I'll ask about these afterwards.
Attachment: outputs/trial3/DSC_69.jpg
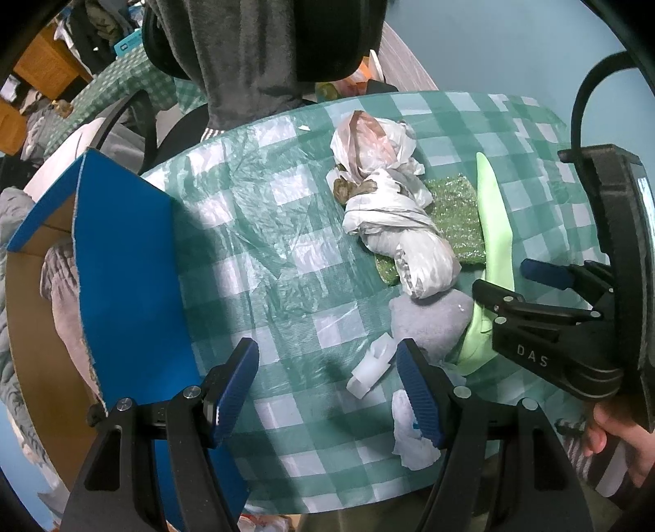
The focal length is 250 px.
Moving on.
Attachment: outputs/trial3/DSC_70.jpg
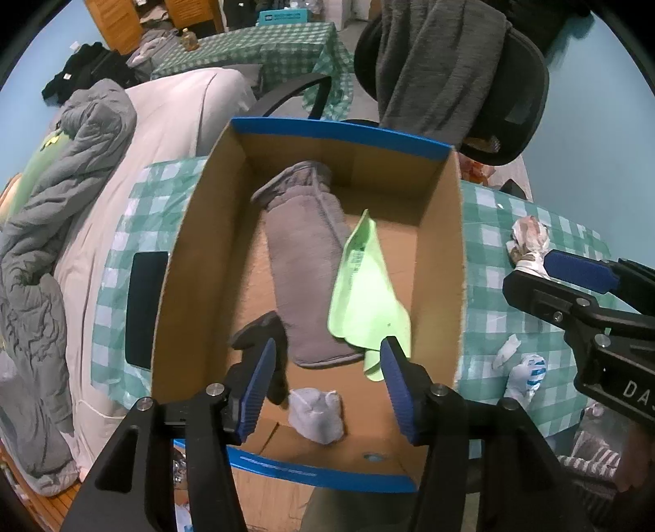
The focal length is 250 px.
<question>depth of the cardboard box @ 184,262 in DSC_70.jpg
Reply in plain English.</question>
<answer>Estimated at 19.7 cm.</answer>
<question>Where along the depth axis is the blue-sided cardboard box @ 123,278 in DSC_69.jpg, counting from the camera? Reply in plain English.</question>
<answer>Roughly 12.2 cm from the viewpoint.</answer>
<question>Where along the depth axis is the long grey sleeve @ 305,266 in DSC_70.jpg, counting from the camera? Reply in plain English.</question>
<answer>Around 23.7 cm.</answer>
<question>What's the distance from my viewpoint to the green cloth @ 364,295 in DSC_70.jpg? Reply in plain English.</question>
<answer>It's about 24.7 cm away.</answer>
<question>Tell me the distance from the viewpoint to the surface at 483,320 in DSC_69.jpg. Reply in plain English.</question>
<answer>Depth: 17.7 cm.</answer>
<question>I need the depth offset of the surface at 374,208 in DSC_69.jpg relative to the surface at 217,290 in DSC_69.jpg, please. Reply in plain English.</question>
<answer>I'd say -4.6 cm.</answer>
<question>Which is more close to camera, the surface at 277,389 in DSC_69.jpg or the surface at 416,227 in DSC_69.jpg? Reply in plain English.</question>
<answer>the surface at 416,227 in DSC_69.jpg</answer>
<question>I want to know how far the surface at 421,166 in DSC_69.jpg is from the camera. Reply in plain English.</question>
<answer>About 15.9 cm from the camera.</answer>
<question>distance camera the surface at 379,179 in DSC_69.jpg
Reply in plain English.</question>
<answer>Somewhere near 15.1 cm.</answer>
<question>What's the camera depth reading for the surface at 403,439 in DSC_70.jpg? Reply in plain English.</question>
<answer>The camera is 20.4 cm from the surface at 403,439 in DSC_70.jpg.</answer>
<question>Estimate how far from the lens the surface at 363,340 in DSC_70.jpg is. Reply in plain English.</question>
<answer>About 24.0 cm from the camera.</answer>
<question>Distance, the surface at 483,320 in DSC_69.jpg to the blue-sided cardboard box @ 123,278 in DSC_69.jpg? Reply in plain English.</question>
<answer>Straight line: 26.8 cm.</answer>
